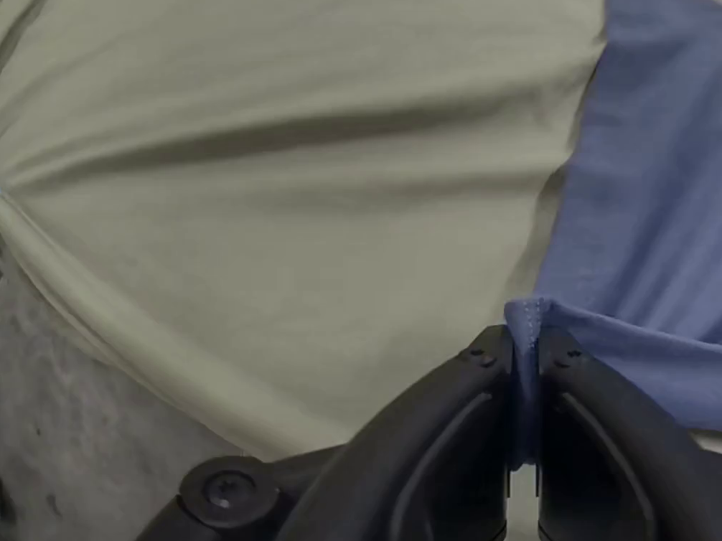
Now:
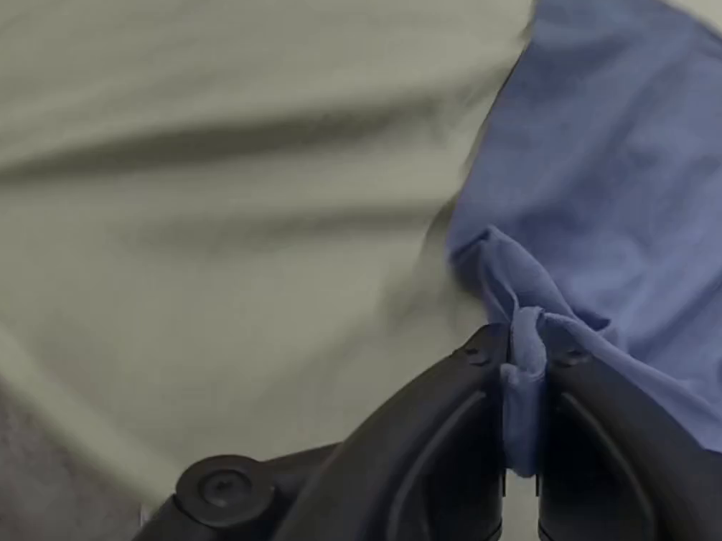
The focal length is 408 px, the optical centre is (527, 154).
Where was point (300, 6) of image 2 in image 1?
[400, 19]
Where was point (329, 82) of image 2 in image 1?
[437, 79]
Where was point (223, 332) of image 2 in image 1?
[355, 288]
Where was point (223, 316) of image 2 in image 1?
[355, 273]
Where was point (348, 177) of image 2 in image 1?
[463, 155]
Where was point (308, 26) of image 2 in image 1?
[411, 34]
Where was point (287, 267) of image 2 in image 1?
[415, 230]
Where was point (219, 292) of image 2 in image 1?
[351, 253]
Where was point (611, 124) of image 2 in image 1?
[685, 109]
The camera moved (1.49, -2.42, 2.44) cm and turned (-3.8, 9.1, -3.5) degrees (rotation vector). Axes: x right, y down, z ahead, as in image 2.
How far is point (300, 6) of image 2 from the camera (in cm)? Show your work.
In image 1: (400, 19)
Lens distortion: too large to triangulate
Estimated depth ≈ 19.4 cm
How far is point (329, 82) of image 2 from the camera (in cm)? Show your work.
In image 1: (437, 79)
Lens distortion: too large to triangulate
Estimated depth ≈ 17.6 cm
